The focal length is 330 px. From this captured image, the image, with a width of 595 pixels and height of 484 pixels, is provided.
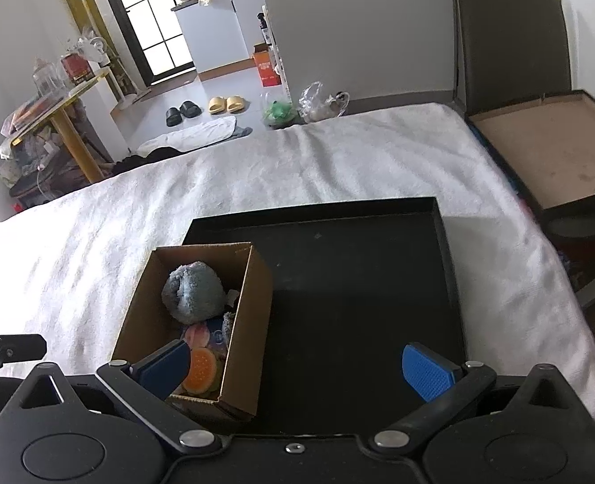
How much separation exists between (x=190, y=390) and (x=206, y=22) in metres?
2.713

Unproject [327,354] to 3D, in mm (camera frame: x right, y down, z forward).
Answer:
(34, 130, 367)

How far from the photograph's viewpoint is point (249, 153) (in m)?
0.714

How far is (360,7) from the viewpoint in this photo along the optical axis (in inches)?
47.80

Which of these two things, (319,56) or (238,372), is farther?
(319,56)

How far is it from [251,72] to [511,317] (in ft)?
8.386

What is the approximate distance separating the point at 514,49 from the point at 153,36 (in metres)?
3.131

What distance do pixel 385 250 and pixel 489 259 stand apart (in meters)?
0.150

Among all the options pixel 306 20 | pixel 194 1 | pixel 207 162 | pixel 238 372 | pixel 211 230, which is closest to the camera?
pixel 238 372

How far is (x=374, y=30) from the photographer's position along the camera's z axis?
1.300m

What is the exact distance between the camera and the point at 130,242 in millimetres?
606

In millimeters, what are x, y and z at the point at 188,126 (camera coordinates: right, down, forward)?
(-694, -748, 1957)

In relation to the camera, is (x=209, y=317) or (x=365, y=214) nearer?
(x=209, y=317)

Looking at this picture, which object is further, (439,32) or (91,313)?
(439,32)

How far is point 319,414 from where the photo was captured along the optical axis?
1.050ft

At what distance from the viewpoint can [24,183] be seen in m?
1.218

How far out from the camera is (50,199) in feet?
4.222

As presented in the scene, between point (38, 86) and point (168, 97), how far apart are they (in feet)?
5.463

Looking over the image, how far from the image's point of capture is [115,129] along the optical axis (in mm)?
1771

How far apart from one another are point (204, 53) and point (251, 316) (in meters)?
2.718

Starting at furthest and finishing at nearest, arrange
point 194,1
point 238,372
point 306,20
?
point 194,1, point 306,20, point 238,372

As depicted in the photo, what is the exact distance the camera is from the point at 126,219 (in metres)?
0.668

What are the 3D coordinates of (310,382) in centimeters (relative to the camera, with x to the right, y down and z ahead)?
(1.4, 15.7, 34.8)
